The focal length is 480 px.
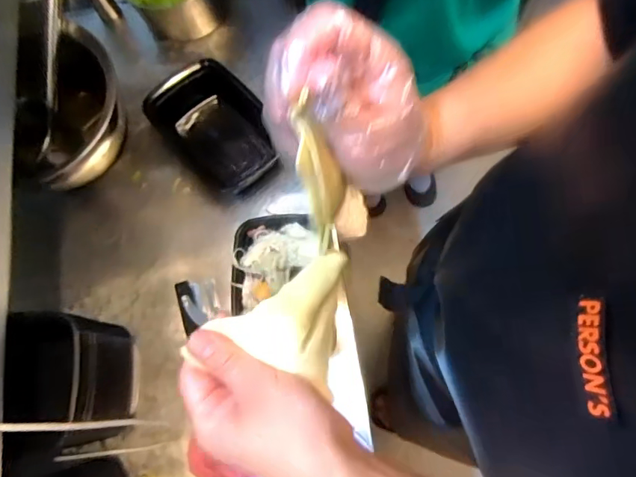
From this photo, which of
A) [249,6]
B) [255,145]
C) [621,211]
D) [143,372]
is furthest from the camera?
[249,6]

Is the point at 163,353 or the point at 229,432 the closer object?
the point at 229,432

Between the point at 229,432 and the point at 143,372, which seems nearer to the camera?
the point at 229,432

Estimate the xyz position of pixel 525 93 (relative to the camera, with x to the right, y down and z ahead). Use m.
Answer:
(0.163, -0.112, 0.351)

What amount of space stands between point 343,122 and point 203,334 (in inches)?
6.81

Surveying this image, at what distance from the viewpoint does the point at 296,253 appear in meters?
0.664

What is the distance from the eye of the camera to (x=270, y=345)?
13.09 inches

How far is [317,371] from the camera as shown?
0.340 metres

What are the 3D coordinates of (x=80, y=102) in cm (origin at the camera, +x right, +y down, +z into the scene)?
(-37.5, -21.9, 80.7)

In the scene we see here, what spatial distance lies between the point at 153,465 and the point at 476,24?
747 millimetres

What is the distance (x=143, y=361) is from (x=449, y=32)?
631 millimetres

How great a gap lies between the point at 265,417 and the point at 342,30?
23.7 cm

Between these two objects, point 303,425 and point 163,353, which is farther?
point 163,353

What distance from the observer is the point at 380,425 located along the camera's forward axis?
1.343 m

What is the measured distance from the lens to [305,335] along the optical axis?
33.0cm

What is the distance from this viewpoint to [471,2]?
23.62 inches

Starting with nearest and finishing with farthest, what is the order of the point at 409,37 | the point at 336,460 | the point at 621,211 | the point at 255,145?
the point at 621,211, the point at 336,460, the point at 409,37, the point at 255,145

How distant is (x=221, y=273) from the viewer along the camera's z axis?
72.6 cm

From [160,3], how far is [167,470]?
28.24 inches

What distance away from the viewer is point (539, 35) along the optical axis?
372mm

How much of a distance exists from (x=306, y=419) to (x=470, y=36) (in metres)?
0.582

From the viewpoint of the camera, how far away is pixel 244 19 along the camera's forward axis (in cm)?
85.7

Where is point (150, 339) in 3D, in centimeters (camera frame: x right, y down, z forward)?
(-23.4, 14.5, 72.1)
